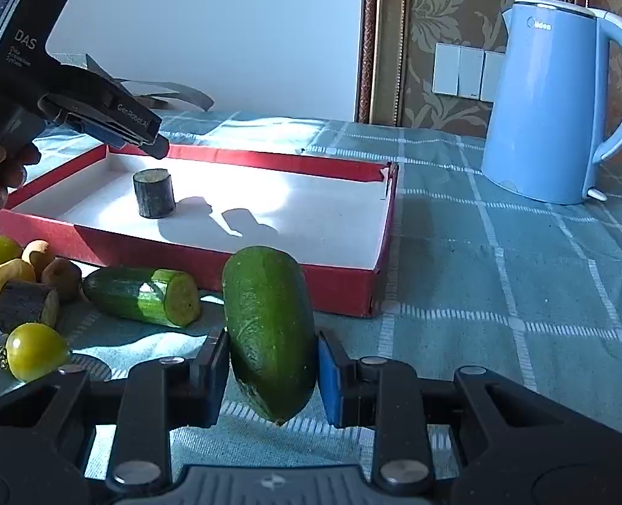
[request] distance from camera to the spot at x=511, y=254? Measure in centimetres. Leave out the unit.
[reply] 36.0
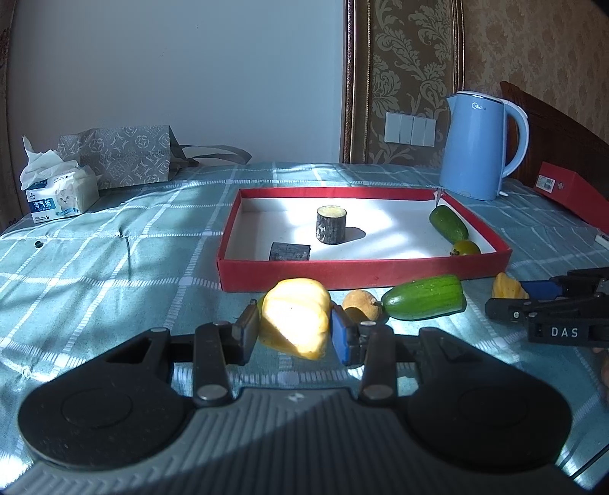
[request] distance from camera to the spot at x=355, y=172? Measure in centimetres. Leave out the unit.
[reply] 62.5
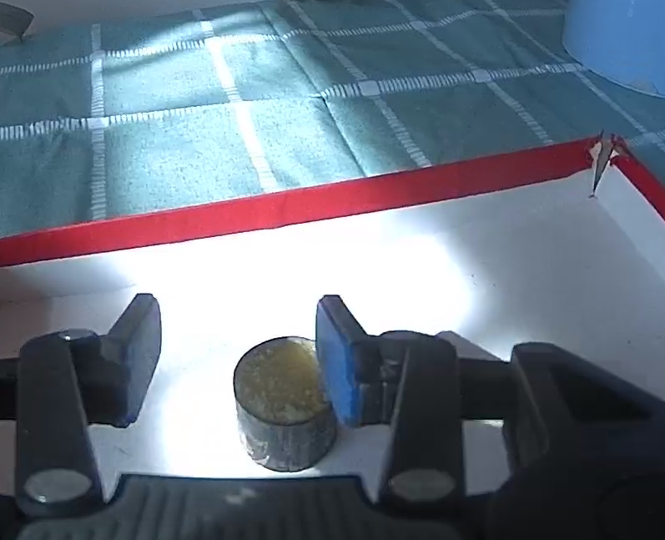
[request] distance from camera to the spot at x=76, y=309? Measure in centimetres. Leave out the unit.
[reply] 24.2
